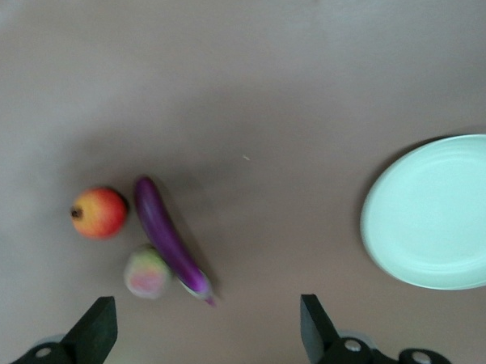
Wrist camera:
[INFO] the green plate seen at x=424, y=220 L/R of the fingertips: right
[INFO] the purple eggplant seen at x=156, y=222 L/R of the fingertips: left
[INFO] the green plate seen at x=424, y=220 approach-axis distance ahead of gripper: 10.4 inches
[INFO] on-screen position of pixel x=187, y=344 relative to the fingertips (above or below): below
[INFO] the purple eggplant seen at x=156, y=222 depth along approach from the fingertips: 12.2 inches
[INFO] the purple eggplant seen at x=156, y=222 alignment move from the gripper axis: left: 3.8 inches, down: 1.1 inches
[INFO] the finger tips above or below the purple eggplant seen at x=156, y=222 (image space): below
